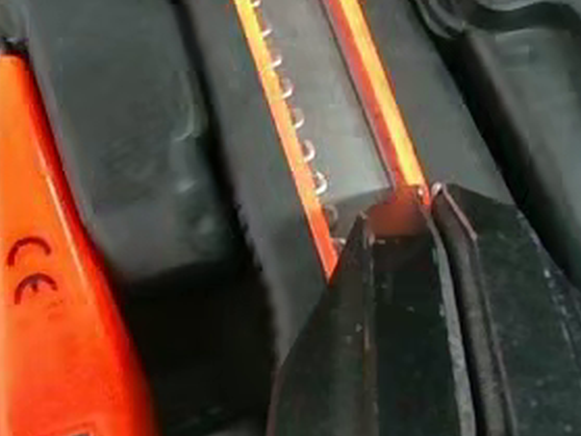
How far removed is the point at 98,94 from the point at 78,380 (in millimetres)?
35

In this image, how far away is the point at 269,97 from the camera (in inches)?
4.17

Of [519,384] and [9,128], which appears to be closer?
[519,384]

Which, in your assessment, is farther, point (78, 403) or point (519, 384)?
point (78, 403)

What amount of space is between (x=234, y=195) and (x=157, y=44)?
0.022 m

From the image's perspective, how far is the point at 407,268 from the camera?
82 millimetres

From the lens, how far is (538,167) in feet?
0.318

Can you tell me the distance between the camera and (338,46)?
10.8 centimetres

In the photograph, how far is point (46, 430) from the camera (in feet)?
0.321

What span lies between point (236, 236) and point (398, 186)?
0.022 meters

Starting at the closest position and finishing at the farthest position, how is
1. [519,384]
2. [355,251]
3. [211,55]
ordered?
[519,384] < [355,251] < [211,55]

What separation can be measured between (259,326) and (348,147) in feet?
0.087

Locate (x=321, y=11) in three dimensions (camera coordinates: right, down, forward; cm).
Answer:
(0.4, -2.8, 11.0)

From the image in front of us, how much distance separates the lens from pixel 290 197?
103mm

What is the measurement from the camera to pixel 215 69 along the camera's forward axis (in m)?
0.107

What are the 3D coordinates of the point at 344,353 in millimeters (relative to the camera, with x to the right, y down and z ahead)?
(5, 11, 69)

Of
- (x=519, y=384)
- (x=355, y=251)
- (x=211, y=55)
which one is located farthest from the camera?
(x=211, y=55)

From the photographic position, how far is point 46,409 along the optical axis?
0.098m

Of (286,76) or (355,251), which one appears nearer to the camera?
(355,251)

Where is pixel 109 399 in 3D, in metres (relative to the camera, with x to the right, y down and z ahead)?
(-0.021, 0.021, 0.098)

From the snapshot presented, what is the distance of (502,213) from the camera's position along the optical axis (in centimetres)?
9.3

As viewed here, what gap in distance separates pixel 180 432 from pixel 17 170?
39mm
